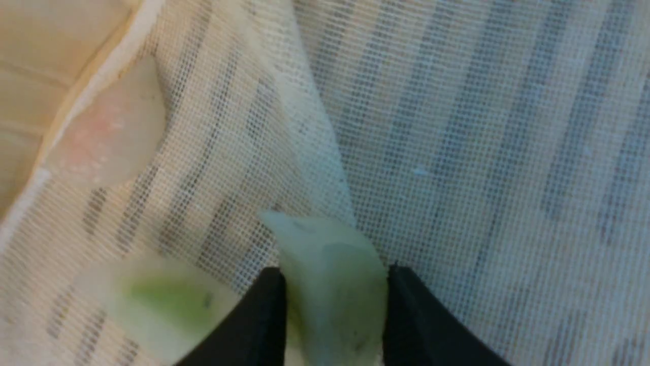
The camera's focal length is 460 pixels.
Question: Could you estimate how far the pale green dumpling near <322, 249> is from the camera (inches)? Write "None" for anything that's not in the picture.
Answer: Around 4.5 in

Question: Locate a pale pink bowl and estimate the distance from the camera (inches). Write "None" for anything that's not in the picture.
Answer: None

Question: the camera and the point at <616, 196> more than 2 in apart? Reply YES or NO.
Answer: YES

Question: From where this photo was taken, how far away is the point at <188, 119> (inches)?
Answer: Around 5.1 in

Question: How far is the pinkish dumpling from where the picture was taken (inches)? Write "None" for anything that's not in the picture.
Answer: Around 5.1 in

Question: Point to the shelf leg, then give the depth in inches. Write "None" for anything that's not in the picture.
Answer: None

